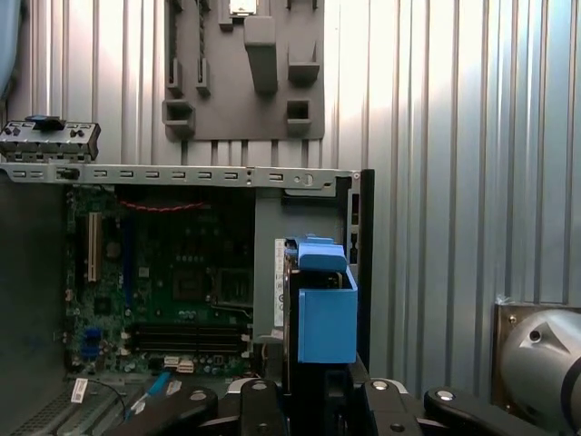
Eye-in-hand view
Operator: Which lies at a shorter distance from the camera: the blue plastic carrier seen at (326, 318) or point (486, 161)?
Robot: the blue plastic carrier seen at (326, 318)
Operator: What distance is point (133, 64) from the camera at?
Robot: ~47.3 centimeters
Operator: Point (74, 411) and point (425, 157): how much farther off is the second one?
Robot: ~8.1 centimeters
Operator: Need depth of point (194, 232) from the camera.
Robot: ~45.3 centimeters
